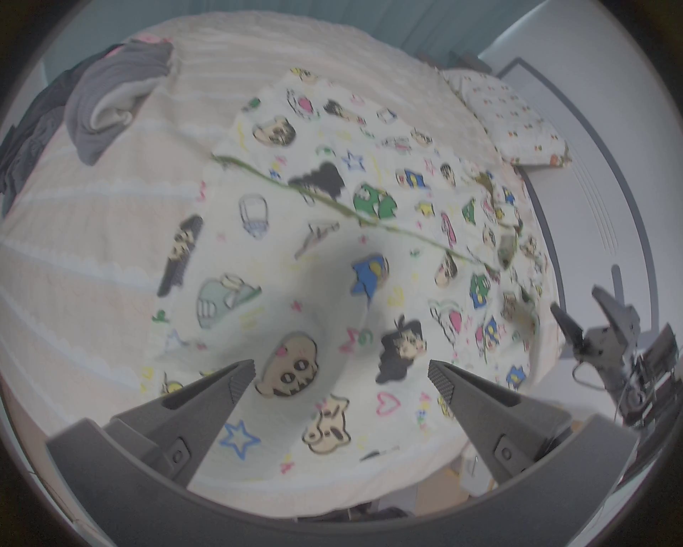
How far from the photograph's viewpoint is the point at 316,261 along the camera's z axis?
0.14 metres

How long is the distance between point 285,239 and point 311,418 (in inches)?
5.14

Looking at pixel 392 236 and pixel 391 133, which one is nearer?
pixel 392 236

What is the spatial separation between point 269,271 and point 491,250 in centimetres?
31.2

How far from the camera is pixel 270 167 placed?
14.0cm

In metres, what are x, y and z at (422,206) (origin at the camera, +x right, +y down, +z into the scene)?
(0.093, -0.075, 0.191)

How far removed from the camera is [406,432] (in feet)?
0.43

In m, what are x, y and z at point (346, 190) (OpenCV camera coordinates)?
(0.006, -0.077, 0.163)

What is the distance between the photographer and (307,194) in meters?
0.15

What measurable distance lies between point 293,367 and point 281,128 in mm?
213

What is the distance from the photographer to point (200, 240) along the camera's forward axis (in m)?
0.11

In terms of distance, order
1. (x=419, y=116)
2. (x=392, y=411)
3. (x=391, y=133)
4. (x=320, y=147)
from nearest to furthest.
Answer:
(x=392, y=411) < (x=320, y=147) < (x=391, y=133) < (x=419, y=116)

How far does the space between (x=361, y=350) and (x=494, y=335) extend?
21.9cm

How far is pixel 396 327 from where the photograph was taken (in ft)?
0.48

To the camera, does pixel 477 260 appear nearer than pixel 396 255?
No

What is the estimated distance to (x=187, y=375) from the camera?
90mm

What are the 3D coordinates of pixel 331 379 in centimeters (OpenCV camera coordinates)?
(-0.6, 7.4, 11.8)

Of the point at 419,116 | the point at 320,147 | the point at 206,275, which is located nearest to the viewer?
the point at 206,275

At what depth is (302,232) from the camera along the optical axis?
138 millimetres

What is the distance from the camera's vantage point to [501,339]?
211 millimetres

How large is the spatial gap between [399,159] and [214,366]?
0.915ft

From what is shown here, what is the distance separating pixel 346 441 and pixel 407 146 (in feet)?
1.11
